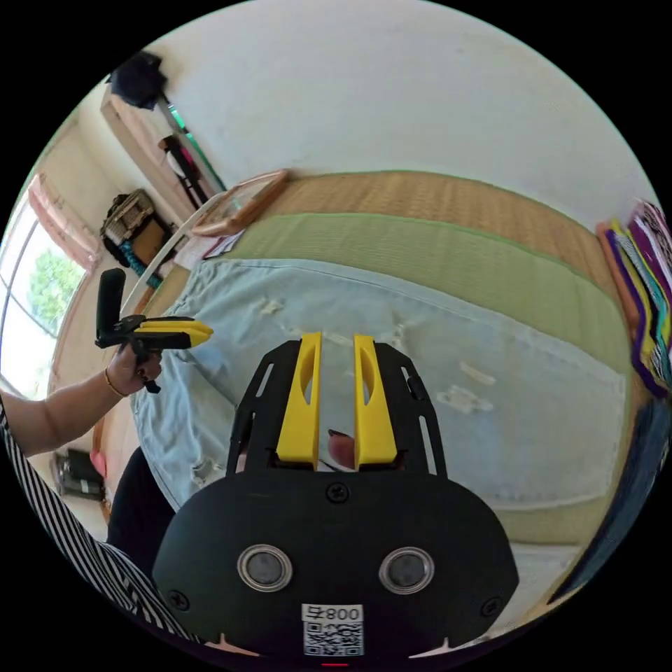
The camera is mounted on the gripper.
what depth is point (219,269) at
Somewhere near 41.7 centimeters.

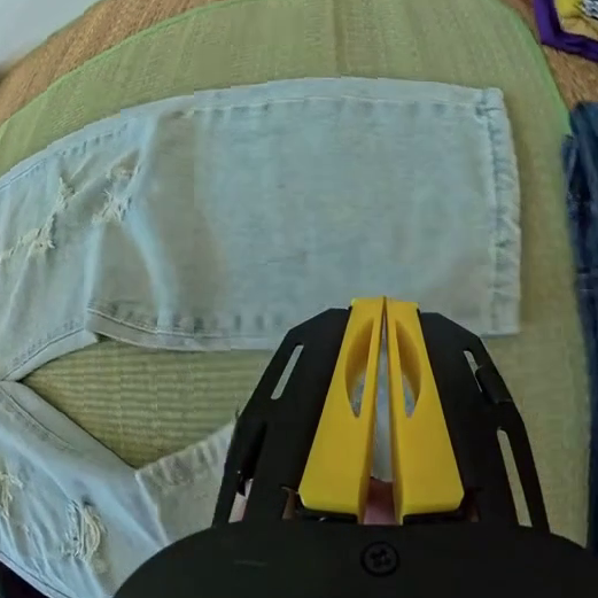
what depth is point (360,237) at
Somewhere near 20.4 centimeters.

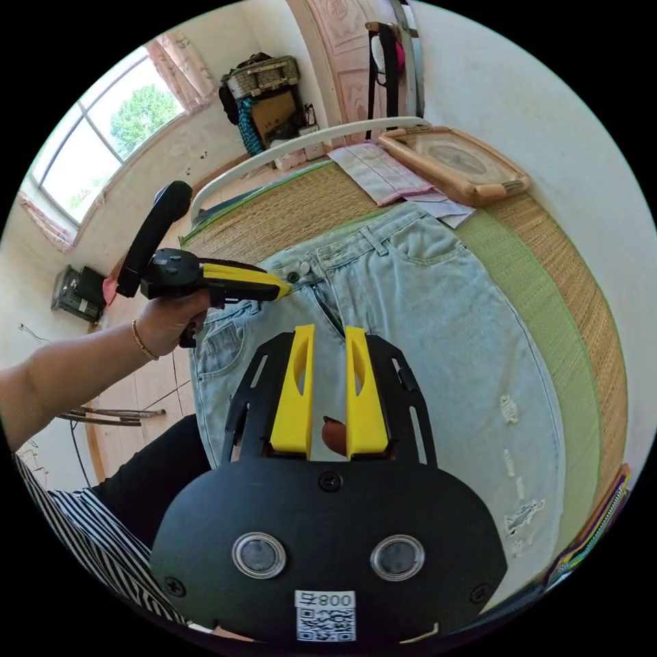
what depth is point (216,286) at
Somewhere near 17.2 centimeters.

